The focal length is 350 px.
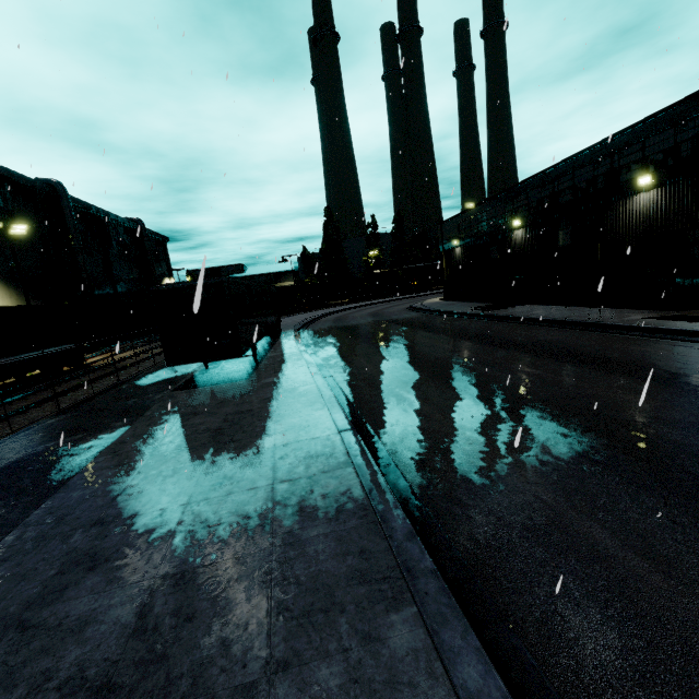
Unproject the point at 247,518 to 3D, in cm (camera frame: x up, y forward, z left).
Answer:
(-221, 459, 134)

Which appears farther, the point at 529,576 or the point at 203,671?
the point at 529,576

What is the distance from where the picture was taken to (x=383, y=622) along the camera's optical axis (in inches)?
115

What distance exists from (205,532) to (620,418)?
719 cm

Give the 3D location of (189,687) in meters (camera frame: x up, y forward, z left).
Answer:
(-2.54, 2.63, 1.20)

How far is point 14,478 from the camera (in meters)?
7.43

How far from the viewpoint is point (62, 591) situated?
3.76 m

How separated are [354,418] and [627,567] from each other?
534 cm

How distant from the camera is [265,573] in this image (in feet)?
11.9

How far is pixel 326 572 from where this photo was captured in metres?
3.52

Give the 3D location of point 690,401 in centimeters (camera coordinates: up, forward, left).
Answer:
(-100, 676, -660)

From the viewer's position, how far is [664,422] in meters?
6.11

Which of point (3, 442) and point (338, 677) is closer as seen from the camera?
point (338, 677)

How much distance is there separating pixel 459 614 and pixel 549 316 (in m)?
17.8

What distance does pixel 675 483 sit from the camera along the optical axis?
4.52m

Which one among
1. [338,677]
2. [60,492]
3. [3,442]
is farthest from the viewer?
[3,442]

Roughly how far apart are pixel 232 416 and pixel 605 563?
7663mm

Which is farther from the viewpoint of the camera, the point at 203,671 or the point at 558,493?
the point at 558,493

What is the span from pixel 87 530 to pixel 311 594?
141 inches

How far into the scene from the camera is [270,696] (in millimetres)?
2498

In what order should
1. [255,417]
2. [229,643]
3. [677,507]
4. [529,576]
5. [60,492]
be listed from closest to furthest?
[229,643] → [529,576] → [677,507] → [60,492] → [255,417]

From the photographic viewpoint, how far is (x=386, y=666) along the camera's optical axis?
8.48 feet

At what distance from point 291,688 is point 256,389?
29.8 feet
